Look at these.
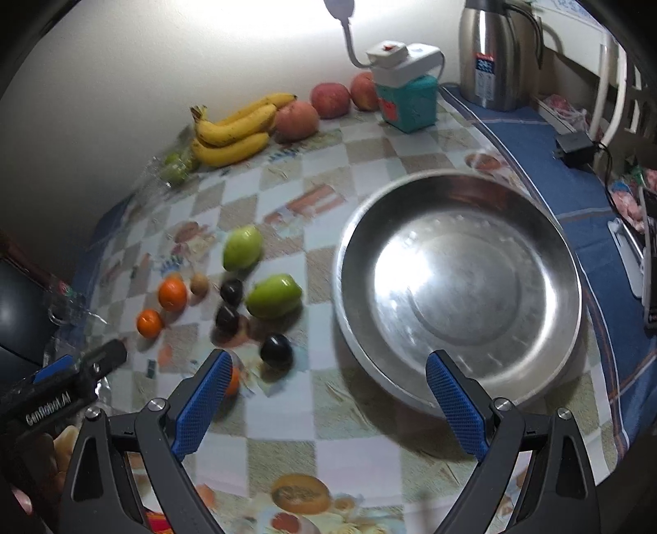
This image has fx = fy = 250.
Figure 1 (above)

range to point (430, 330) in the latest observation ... 197 millimeters
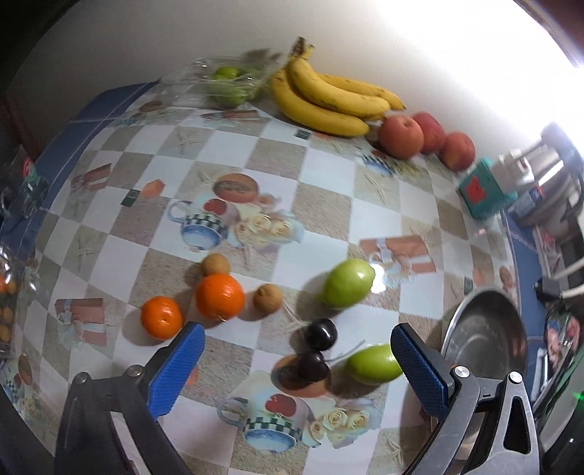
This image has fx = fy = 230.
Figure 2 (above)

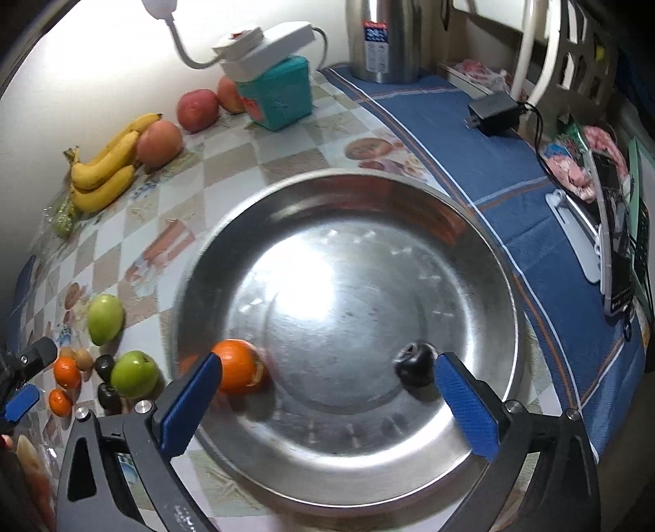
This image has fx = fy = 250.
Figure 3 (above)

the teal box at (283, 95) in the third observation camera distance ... 234 millimeters
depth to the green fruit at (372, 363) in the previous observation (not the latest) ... 159 millimeters
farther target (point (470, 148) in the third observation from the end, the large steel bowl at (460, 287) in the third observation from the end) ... point (470, 148) in the third observation from the end
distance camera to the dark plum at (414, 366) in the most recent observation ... 134 millimeters
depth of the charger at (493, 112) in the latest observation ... 209 millimeters
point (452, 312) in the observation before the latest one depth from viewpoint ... 221 millimeters
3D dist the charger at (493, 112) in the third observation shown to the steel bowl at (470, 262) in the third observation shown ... 231 millimeters
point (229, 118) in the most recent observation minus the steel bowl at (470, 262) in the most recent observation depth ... 156 millimeters
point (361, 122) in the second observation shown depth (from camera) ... 282 millimeters
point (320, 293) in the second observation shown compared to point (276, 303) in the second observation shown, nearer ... point (276, 303) in the second observation shown
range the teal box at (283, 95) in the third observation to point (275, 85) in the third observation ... 20 millimeters
